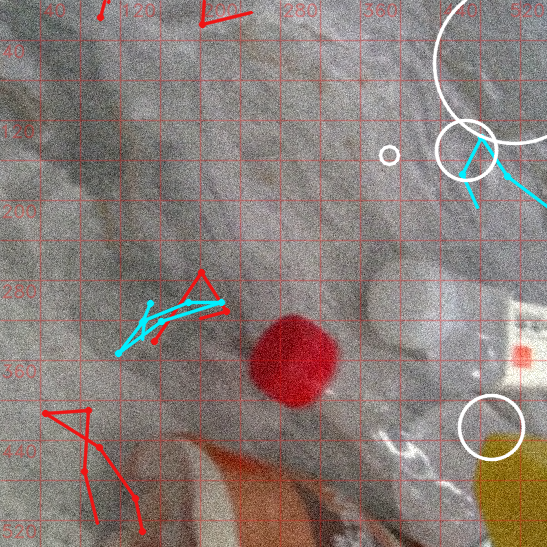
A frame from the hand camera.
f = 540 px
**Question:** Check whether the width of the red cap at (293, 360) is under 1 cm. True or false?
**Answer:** false

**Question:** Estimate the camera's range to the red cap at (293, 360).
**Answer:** about 18.6 cm

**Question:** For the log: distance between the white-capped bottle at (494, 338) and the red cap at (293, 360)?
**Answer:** about 11.0 cm

